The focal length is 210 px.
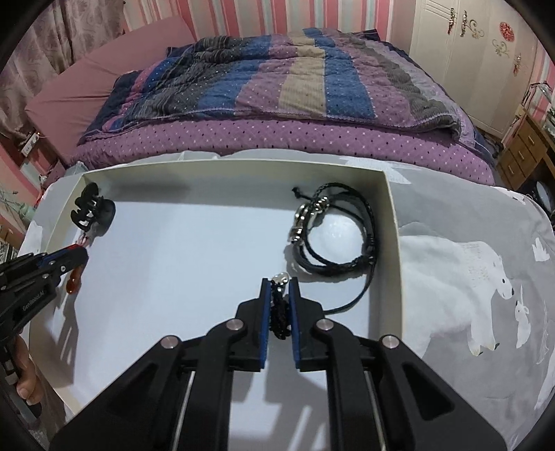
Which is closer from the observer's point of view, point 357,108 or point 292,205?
point 292,205

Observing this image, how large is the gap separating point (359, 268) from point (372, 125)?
65.0 centimetres

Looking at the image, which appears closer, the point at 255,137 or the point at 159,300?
the point at 159,300

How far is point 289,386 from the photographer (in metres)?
0.108

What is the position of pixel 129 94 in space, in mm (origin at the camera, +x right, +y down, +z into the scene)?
(-925, -834, 886)

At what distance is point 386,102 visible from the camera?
601 millimetres

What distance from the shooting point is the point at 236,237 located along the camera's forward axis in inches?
6.31

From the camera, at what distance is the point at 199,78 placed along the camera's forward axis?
866 millimetres

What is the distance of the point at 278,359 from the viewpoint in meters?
0.117

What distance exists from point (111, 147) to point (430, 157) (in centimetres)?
136.0

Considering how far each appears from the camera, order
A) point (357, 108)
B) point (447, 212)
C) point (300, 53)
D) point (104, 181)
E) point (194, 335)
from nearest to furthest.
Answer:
point (194, 335) < point (447, 212) < point (104, 181) < point (357, 108) < point (300, 53)

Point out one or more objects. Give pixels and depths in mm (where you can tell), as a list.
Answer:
- silver clasp (280, 278): 136 mm
- coiled black leather bracelet (332, 229)

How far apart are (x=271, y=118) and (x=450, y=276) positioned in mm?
696

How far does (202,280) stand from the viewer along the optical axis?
0.146 metres

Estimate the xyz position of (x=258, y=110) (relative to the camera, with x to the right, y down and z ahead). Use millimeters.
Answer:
(-68, -408, 659)

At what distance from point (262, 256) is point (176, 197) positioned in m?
0.101

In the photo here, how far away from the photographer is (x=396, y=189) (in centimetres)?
17.2

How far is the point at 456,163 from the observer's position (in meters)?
0.545
